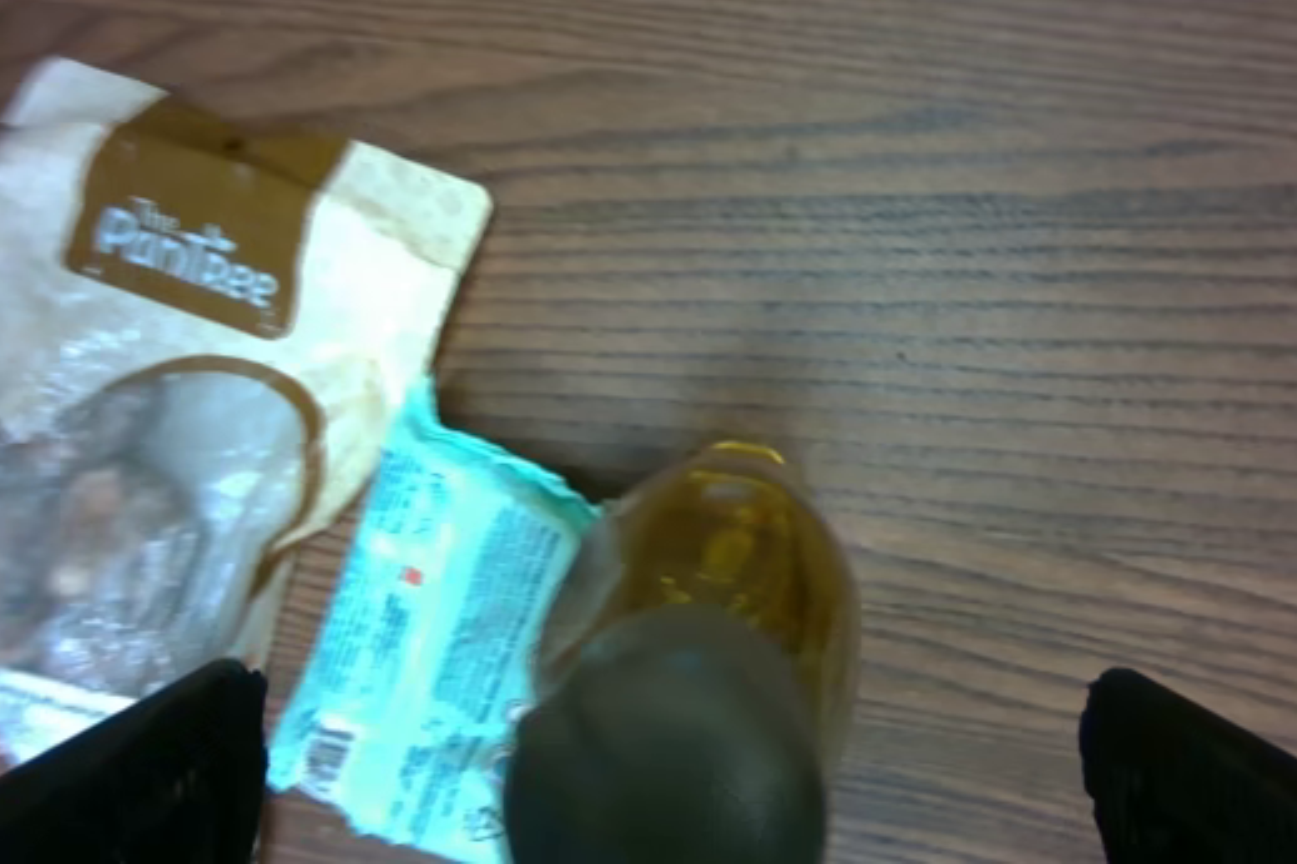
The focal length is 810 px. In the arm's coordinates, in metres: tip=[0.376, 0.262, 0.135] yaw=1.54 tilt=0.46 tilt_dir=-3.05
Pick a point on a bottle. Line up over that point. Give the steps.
Bottle: pixel (682, 735)
Spot straight below the gripper: (692, 707)
Offset right in the image ≈ 0.001 m
Offset up in the image ≈ 0.005 m, after correcting for the viewing angle (in raw pixels, the point is below the landing spot)
Image right, in the arm's axes = (cos(yaw), sin(yaw)) = (cos(1.54), sin(1.54)) = (0.031, 1.000)
Image up, in the arm's axes = (-sin(yaw), cos(yaw)) = (-1.000, 0.031)
Move = offset right × image right + offset up × image up = 0.001 × (0.031, 1.000) + 0.005 × (-1.000, 0.031) = (-0.005, 0.001) m
Goal = tip + move = (0.376, 0.262) + (-0.005, 0.001) = (0.371, 0.263) m
Length of the move = √((-0.005)² + 0.001²) = 0.005 m
Lined up already (within 0.02 m)? 0.005 < 0.02, so yes
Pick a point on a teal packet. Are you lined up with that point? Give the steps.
Teal packet: pixel (414, 697)
Spot straight below the gripper: (692, 707)
Offset right in the image ≈ -0.084 m
Offset up in the image ≈ -0.042 m
Image right, in the arm's axes = (cos(yaw), sin(yaw)) = (cos(1.54), sin(1.54)) = (0.031, 1.000)
Image up, in the arm's axes = (-sin(yaw), cos(yaw)) = (-1.000, 0.031)
Move = offset right × image right + offset up × image up = -0.084 × (0.031, 1.000) + (-0.042) × (-1.000, 0.031) = (0.039, -0.085) m
Goal = tip + move = (0.376, 0.262) + (0.039, -0.085) = (0.415, 0.177) m
Length of the move = √(0.039² + (-0.085)²) = 0.094 m
Lined up (within 0.02 m)? 0.094 ≥ 0.02, so no
